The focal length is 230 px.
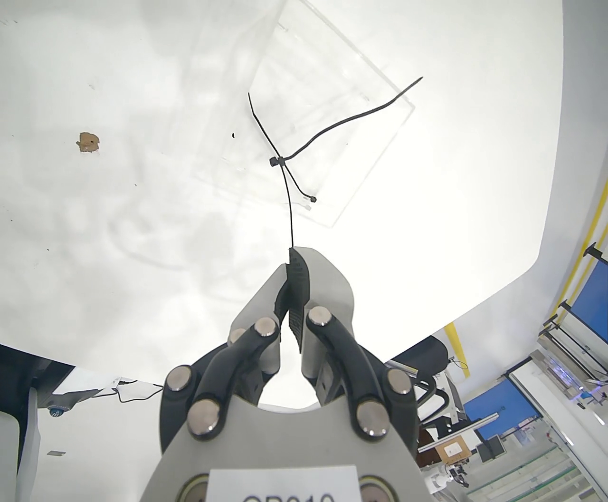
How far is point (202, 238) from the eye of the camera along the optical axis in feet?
0.664

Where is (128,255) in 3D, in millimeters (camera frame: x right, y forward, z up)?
(-140, 192, -5)

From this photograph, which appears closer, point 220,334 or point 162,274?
point 162,274

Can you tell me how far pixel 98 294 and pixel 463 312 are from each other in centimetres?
57.4

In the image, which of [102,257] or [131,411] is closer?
[102,257]

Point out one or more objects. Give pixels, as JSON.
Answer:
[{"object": "clear tray", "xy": [342, 71]}, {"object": "zip tie", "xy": [289, 214]}]

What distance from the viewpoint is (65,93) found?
0.396 feet

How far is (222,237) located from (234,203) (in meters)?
0.035

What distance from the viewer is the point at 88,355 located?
0.791 ft

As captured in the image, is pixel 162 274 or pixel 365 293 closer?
pixel 162 274

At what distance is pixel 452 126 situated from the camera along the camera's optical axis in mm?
199

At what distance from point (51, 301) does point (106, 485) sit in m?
3.649

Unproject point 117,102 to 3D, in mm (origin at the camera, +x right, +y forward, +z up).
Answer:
(-107, 131, 88)

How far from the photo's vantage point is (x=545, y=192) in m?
0.290

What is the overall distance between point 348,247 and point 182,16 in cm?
22.5

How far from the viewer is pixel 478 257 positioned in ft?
1.132

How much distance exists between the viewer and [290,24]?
131 millimetres

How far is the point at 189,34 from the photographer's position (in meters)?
0.122
